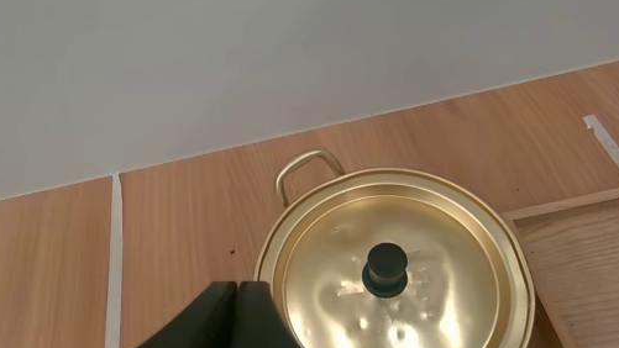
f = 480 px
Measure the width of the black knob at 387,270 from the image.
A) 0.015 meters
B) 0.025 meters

B

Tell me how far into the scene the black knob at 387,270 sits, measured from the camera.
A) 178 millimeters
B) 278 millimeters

B

